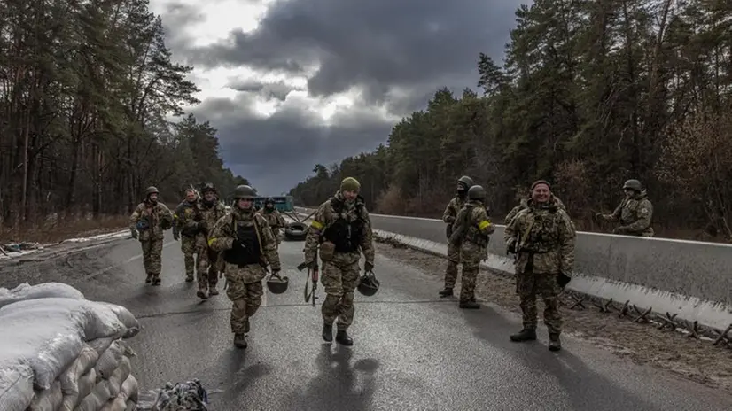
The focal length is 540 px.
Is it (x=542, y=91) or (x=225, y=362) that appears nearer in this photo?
(x=225, y=362)

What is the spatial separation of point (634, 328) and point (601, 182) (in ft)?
85.1

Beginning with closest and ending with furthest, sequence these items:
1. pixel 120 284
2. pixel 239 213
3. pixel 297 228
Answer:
pixel 239 213 → pixel 120 284 → pixel 297 228

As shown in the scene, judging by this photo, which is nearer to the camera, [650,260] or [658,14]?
[650,260]

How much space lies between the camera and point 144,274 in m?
11.7

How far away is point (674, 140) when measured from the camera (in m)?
19.0

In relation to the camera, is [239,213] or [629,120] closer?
[239,213]

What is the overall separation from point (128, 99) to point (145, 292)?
33.0 m

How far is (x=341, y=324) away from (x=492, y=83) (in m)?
48.3

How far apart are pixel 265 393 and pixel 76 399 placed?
1752 mm

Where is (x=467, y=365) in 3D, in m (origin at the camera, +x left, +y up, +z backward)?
(-0.98, -1.55, -5.20)

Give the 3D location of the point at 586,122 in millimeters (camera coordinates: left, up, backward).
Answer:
(-12695, 4777, -30859)

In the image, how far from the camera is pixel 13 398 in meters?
2.23

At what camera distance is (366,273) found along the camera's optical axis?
6.87 meters

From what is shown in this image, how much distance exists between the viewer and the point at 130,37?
4116cm

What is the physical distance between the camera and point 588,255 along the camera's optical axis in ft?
27.8

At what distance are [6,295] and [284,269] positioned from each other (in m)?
8.74

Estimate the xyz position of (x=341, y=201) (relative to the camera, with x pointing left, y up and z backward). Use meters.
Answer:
(0.30, 0.05, -6.56)

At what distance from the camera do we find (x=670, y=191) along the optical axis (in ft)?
89.4

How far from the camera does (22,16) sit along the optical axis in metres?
23.7

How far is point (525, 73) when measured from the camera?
41.3 meters

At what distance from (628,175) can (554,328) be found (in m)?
26.8

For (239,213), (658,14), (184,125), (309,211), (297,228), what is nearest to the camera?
(239,213)
